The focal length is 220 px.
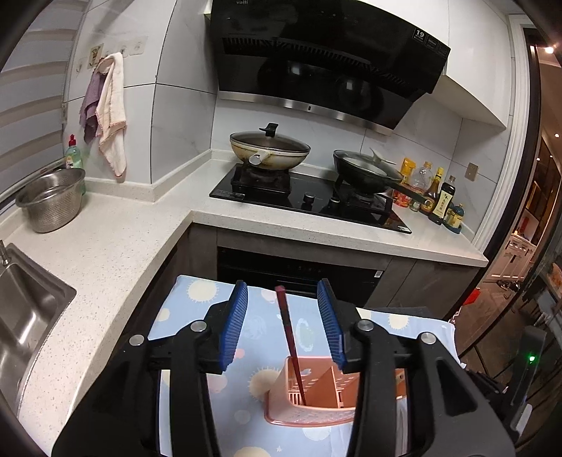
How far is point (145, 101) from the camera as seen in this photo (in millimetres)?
434

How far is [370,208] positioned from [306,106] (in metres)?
0.557

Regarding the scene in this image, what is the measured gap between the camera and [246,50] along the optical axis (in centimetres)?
64.7

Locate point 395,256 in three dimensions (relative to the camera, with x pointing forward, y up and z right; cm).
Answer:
(68.3, -10.0, 40.2)

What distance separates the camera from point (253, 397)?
0.841ft

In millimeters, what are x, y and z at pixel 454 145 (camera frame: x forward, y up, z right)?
(984, 535, 1115)

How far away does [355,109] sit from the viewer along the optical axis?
87.2 centimetres

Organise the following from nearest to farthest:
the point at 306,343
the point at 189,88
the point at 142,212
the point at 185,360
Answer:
the point at 185,360, the point at 306,343, the point at 142,212, the point at 189,88

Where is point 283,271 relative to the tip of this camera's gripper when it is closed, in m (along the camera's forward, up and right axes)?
(0.587, -0.111, 0.009)

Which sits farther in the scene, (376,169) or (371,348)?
(376,169)

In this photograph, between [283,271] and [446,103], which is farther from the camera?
[446,103]

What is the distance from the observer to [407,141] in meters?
1.015

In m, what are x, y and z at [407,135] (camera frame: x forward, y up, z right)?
(0.999, 0.526, 0.719)

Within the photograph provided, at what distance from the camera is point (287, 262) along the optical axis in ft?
2.286

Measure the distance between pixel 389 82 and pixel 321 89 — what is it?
0.311m

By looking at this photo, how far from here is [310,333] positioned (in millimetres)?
386

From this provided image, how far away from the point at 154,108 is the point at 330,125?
2.755 feet

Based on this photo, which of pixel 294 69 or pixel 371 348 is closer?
pixel 371 348

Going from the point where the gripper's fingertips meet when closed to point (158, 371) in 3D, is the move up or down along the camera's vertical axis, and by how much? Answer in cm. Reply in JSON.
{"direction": "down", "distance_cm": 2.3}

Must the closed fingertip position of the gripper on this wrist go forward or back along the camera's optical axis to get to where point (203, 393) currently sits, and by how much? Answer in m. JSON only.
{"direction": "back", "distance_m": 0.083}

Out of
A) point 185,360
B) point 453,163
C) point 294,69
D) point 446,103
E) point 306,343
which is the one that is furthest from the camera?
point 453,163

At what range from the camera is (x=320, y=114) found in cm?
93.0

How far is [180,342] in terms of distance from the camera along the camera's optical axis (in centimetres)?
6.6

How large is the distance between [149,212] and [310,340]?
525 millimetres

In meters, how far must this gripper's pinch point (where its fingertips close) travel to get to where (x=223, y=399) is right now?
0.264

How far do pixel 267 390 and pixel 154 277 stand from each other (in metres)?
0.325

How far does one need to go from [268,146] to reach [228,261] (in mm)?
419
